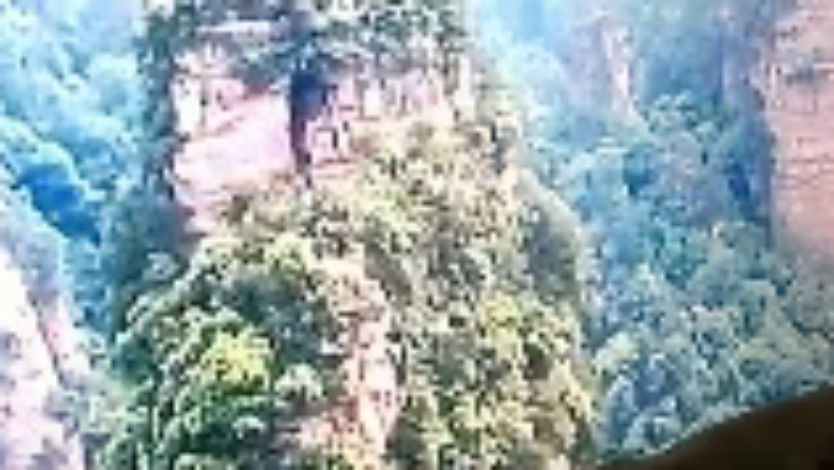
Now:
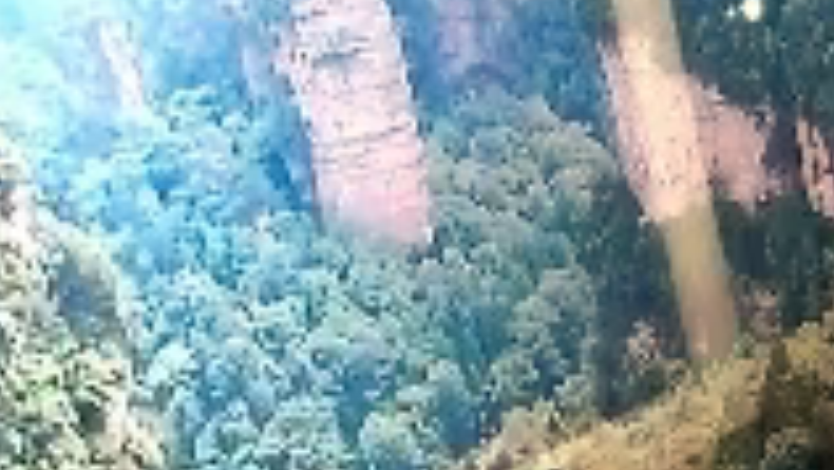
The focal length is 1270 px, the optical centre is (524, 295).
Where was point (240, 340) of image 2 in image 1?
[680, 339]
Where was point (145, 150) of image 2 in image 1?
[625, 148]
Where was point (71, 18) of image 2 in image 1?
[582, 19]
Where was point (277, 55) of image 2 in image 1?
[754, 69]
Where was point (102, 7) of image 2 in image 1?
[609, 11]
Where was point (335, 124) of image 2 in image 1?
[797, 141]
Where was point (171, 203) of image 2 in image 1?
[640, 200]
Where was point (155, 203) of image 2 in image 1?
[626, 198]
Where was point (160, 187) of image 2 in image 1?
[632, 183]
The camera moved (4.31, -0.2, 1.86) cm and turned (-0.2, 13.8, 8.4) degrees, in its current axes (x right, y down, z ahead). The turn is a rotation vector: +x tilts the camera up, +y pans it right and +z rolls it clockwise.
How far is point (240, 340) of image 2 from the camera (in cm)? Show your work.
In image 1: (680, 339)
Lens distortion: small
Without the rotation = (680, 339) rotated by (0.2, -13.8, -8.4) degrees = (378, 334)
Disparity in x = 378 - 240 = 138 px
Pixels from centre = 378 - 524 = -146 px
Depth = (focal length * move right - pixels from centre * move ahead) / disparity = (1270 * 4.31 - (-146) * 1.86) / 138 = (5473.7 - (-271.56)) / 138 = 5745.26 / 138 = 41.6 cm
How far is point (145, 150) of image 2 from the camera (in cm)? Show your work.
In image 1: (625, 148)
Lens distortion: small
Without the rotation = (625, 148) rotated by (0.2, -13.8, -8.4) degrees = (295, 151)
Disparity in x = 295 - 145 = 150 px
Pixels from centre = 295 - 524 = -229 px
Depth = (focal length * move right - pixels from centre * move ahead) / disparity = (1270 * 4.31 - (-229) * 1.86) / 150 = (5473.7 - (-425.94)) / 150 = 5899.64 / 150 = 39.3 cm
